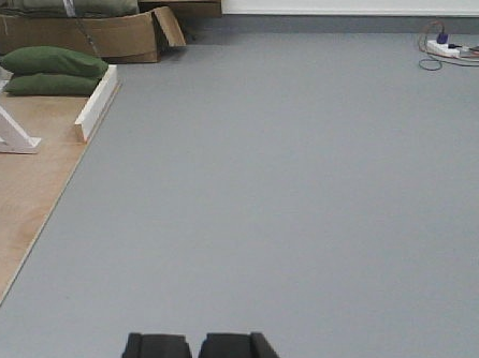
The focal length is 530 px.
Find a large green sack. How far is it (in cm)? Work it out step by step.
Position in the image: (27, 60)
Edge pixels: (0, 59), (106, 63)
Size in pixels = sqrt((106 - 0)^2 + (63 - 59)^2) = 106 px
Actual size: about 49.0 cm
Distance from the camera = focal length * actual size / size in pixels = 530 * 49.0 / 106 = 245.0 cm
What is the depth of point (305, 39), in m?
3.21
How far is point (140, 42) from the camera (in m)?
2.85
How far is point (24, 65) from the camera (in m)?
2.48
